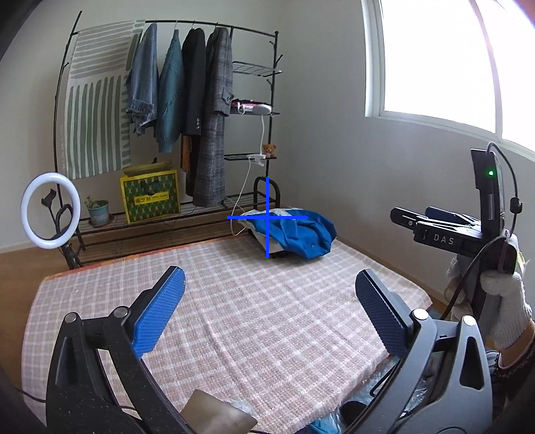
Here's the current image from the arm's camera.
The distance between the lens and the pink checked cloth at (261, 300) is 0.449 m.
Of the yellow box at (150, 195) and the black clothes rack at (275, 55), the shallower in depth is the yellow box.
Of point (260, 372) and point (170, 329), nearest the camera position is point (260, 372).
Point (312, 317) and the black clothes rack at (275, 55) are 1.452 m apart.
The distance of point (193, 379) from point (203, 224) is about 1.242 m.
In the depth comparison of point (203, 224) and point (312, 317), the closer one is point (312, 317).
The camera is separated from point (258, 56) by 1.352 m.
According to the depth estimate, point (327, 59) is 1.164 m from the camera.
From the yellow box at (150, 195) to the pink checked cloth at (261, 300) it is 0.834 m.
